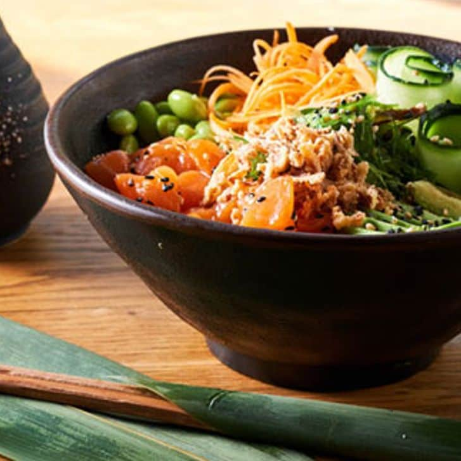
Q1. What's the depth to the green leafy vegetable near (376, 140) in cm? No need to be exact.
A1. The depth is 68 cm.

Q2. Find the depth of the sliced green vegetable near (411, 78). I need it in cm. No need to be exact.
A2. Its depth is about 70 cm.

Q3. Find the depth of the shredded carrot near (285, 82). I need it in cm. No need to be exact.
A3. 72 cm.

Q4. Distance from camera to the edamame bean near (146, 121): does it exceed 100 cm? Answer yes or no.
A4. no

